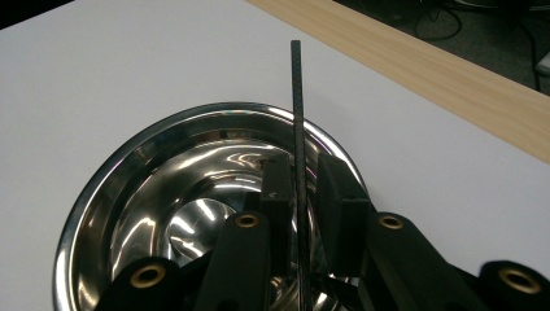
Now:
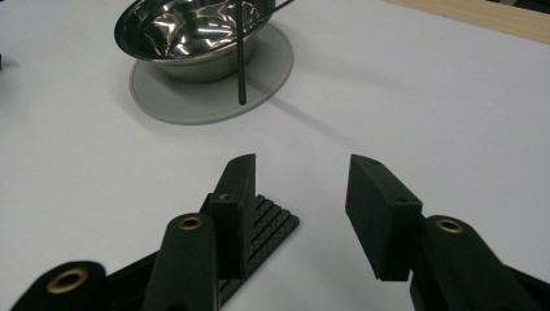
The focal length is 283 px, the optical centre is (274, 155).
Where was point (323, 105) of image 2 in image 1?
out of view
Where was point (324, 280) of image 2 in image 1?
out of view
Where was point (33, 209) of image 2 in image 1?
out of view
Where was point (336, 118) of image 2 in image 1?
out of view
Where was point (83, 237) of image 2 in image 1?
out of view
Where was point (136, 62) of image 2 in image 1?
hidden
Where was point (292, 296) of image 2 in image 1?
out of view
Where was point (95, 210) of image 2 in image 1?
out of view
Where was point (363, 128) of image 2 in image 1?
out of view
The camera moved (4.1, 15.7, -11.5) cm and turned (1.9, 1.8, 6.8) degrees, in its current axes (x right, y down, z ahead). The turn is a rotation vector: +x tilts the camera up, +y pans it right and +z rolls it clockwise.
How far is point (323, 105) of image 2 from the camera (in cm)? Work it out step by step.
In image 1: out of view, so can't triangulate
Depth ≈ 23.3 cm
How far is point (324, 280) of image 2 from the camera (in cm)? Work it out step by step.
In image 1: out of view, so can't triangulate
Depth ≈ 15.7 cm
